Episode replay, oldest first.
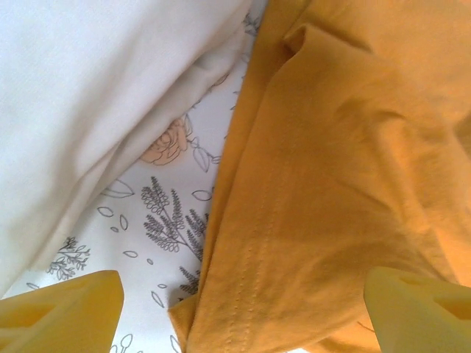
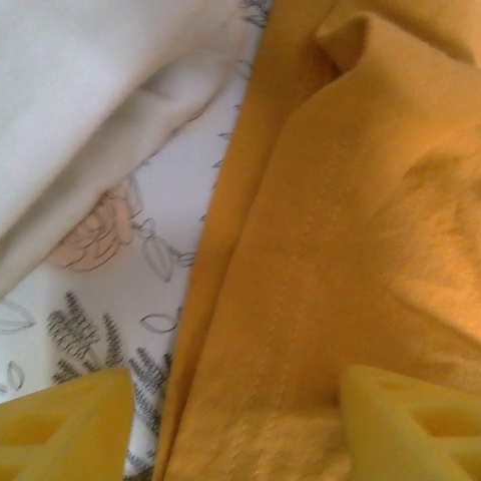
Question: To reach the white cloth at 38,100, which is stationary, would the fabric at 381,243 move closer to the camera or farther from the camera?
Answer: Closer.

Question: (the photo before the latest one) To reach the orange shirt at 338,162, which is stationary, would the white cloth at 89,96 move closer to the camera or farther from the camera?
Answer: Farther.

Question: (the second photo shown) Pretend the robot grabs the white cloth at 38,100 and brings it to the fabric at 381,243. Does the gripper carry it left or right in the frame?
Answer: Right.

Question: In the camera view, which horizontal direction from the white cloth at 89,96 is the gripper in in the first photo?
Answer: Right.

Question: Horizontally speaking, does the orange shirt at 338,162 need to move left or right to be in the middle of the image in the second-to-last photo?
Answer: Left.

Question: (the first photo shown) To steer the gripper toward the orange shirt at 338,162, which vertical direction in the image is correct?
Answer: Up.

